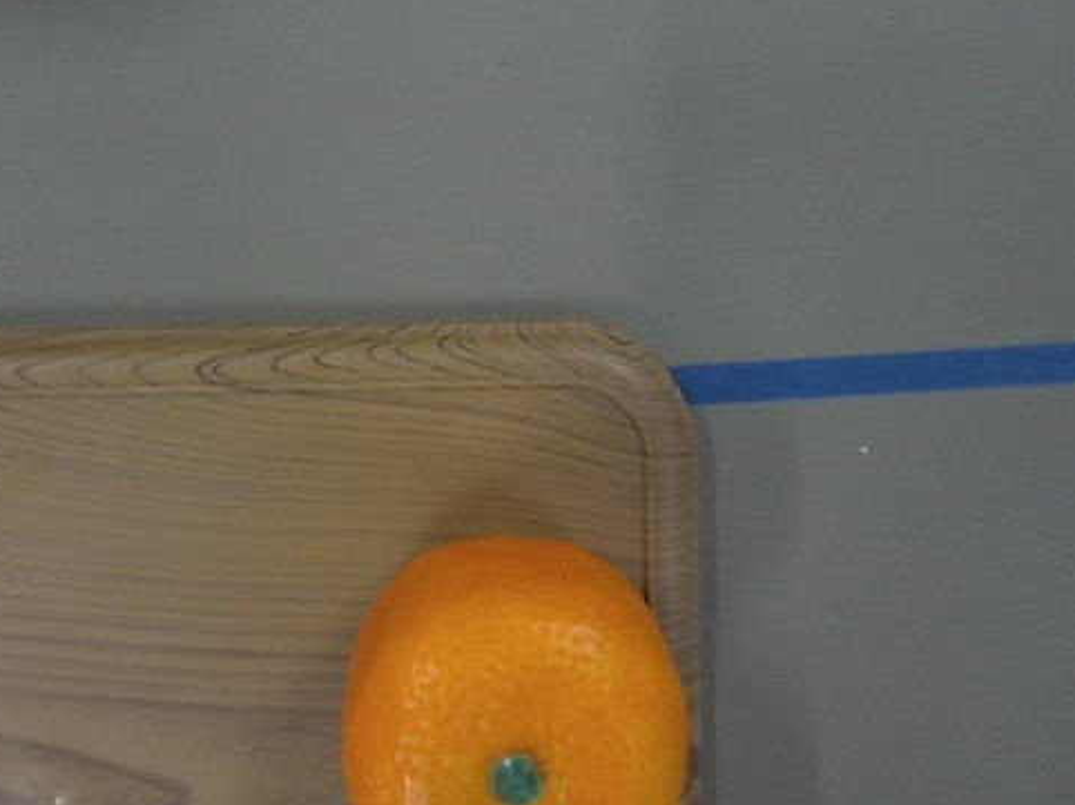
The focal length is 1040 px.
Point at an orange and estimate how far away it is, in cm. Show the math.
Pixel: (511, 683)
Endpoints: (349, 674), (676, 674)
Apparent size = 676 - 349 = 327 px
Real size ≈ 6.5 cm
Distance = focal length × real size / apparent size = 1040 × 6.5 / 327 = 20.7 cm
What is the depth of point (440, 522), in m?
0.245
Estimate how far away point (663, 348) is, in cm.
25.7
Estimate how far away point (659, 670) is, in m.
0.200
